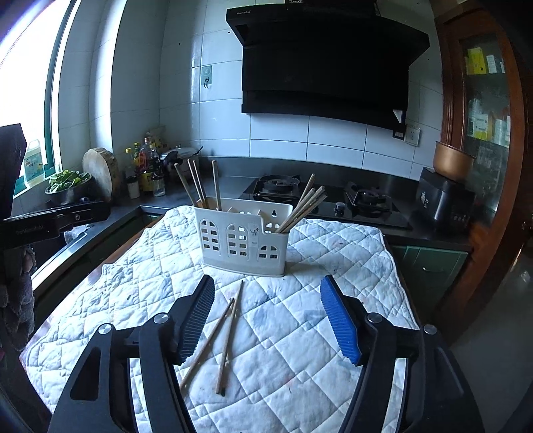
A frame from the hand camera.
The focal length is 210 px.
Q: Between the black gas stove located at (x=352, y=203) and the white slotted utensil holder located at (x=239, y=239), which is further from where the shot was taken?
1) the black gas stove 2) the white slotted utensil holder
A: 1) the black gas stove
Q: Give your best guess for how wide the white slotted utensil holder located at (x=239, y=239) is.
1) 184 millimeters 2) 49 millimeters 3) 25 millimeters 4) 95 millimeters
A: 1) 184 millimeters
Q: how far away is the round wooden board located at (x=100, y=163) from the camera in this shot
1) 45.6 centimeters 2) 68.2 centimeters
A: 2) 68.2 centimeters
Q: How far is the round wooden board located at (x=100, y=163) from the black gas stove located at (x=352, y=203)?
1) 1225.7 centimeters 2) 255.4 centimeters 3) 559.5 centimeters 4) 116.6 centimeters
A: 4) 116.6 centimeters
